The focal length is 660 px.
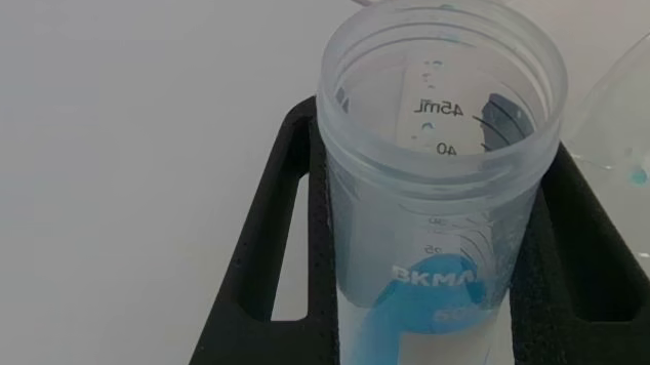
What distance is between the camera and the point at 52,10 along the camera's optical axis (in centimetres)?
33.8

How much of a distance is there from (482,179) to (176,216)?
10.59 inches

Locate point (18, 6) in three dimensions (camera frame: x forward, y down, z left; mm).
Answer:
(330, -88, 152)

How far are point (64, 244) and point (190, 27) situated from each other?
0.454ft

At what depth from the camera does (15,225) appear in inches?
12.10

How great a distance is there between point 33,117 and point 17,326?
9.7 centimetres

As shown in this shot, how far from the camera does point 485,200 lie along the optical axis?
9.3cm

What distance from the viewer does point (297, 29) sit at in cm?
41.0

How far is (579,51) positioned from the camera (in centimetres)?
30.8

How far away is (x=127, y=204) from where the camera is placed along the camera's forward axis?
1.087 ft

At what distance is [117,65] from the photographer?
348mm

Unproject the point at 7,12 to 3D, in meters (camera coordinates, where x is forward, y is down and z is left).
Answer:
(0.327, -0.084, 0.156)

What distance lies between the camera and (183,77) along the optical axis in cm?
36.4

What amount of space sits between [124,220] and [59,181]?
3.5 centimetres

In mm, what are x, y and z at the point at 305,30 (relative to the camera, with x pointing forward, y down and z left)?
(413, -96, 12)

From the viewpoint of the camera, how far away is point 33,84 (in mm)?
326
